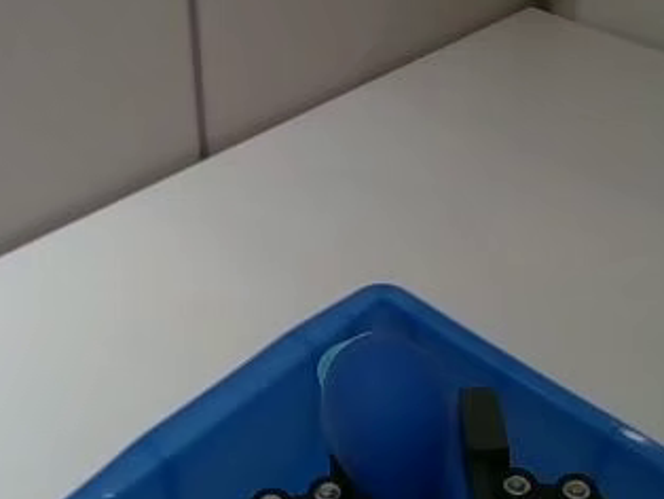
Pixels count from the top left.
Depth estimate for the box at column 185, row 457, please.
A: 2647 mm B: 621 mm C: 1282 mm D: 301 mm
D
Distance to point column 432, row 79 exceeds distance to point column 223, row 360 by how much?
A: 68 mm B: 484 mm C: 130 mm D: 251 mm
D
Estimate the true distance between the box at column 185, row 457 and point column 191, row 178.
A: 161 mm B: 516 mm C: 288 mm D: 923 mm
C
What's the depth of point column 392, row 104 in this frame?
A: 652 mm B: 156 mm C: 318 mm D: 76 mm
A
If I'm looking through this camera, how far away is point column 189, row 476?
A: 498 mm B: 305 mm
B
For my depth test, please say which of point column 447, row 70 and point column 146, row 457 is the farther object.
A: point column 146, row 457 B: point column 447, row 70
B
